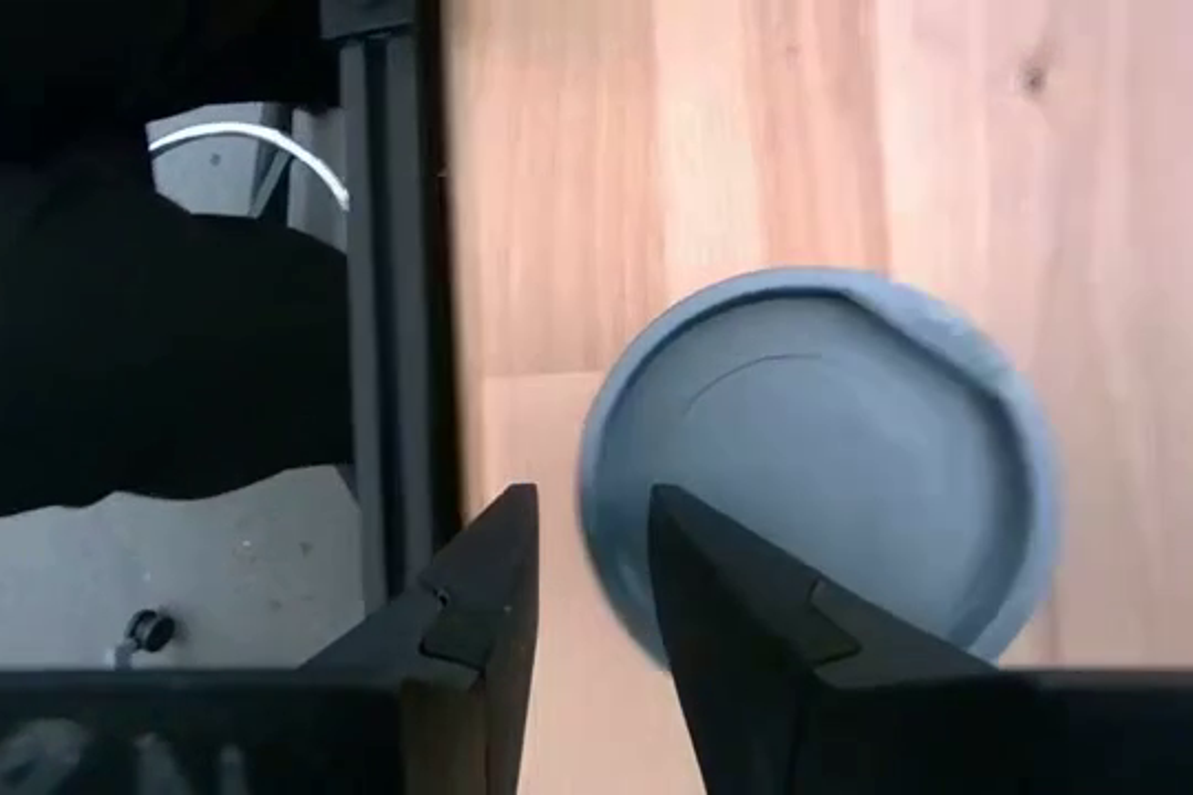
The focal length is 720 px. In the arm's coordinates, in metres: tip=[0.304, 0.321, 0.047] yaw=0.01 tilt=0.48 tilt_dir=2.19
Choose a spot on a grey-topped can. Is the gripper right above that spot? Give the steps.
Grey-topped can: at (818, 462)
Where the gripper would land: (606, 519)
Offset right in the picture ~ 0.030 m
Offset up in the picture ~ 0.009 m
Picture right, in the arm's axes = (cos(yaw), sin(yaw)) = (cos(0.01), sin(0.01)) = (1.000, 0.010)
Picture up, in the arm's axes = (-sin(yaw), cos(yaw)) = (-0.010, 1.000)
Move = offset right * picture right + offset up * picture up = 0.030 * (1.000, 0.010) + 0.009 * (-0.010, 1.000) = (0.030, 0.009) m
Target = tip + move = (0.304, 0.321) + (0.030, 0.009) = (0.334, 0.330) m
Distance to move = sqrt(0.030**2 + 0.009**2) = 0.031 m
Lined up (within 0.02 m)? 0.031 >= 0.02, so no
